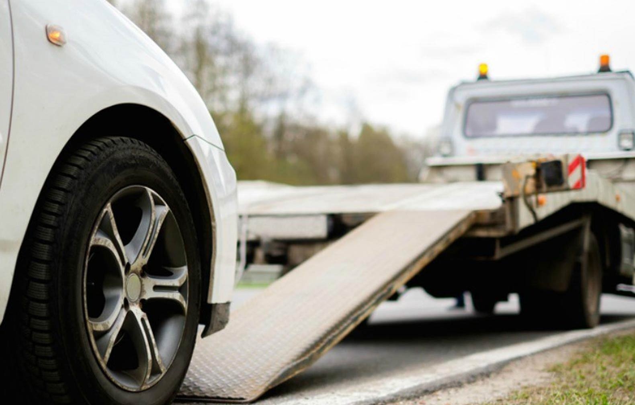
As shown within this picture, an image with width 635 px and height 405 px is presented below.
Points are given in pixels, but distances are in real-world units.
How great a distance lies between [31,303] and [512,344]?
4399 mm

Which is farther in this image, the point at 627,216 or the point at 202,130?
the point at 627,216

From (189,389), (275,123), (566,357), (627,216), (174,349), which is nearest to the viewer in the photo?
(174,349)

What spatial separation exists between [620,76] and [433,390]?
20.5 ft

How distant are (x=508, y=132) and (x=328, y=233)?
3.99m

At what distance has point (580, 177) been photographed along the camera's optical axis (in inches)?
246

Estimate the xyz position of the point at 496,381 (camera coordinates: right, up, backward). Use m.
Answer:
(0.88, -0.88, -4.30)

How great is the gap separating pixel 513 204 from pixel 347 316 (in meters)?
1.84

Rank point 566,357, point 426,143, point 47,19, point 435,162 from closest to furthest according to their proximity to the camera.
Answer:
1. point 47,19
2. point 566,357
3. point 435,162
4. point 426,143

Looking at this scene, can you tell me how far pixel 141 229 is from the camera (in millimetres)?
2889

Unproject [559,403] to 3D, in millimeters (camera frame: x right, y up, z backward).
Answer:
(958, -799, -3480)

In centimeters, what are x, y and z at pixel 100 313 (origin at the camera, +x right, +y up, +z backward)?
(-69, -35, -279)

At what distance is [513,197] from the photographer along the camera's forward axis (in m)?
5.66

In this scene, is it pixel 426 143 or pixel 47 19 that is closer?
pixel 47 19

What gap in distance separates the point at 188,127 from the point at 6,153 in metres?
0.93

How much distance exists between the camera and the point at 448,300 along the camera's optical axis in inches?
535

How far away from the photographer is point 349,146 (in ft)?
150

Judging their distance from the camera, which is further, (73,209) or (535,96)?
(535,96)

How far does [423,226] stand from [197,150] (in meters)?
2.70

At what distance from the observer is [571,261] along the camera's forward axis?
6.98 metres

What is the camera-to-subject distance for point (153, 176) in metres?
2.91

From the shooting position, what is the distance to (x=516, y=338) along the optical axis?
6.61m

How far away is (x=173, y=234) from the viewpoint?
9.93 ft
